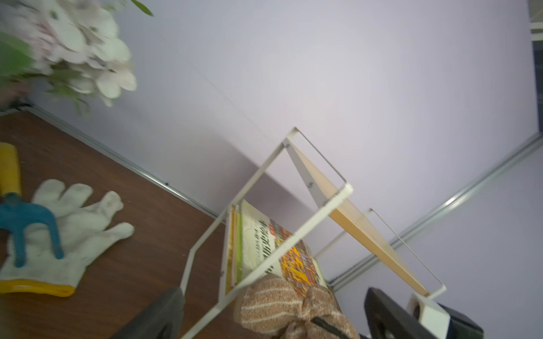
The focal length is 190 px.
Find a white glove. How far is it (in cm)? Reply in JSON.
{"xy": [51, 276], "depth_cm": 25.8}
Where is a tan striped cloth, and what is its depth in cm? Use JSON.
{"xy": [276, 312], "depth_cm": 20.5}
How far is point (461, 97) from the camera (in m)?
0.579
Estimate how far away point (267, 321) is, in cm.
20.3
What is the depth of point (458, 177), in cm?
72.1
